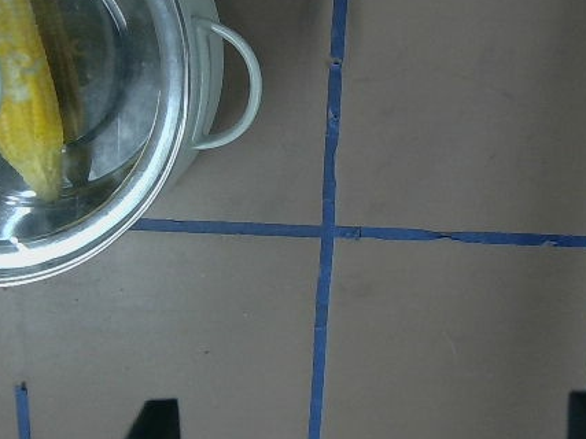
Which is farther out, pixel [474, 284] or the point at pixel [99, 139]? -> Pixel [474, 284]
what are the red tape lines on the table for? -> the tape is blue, not red; purpose isn't shown
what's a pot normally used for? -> cooking food
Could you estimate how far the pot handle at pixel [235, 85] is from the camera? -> 464 mm
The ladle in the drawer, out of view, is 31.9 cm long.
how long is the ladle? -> 31.9 cm
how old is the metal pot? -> can't tell from the photo
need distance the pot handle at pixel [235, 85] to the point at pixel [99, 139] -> 105 mm
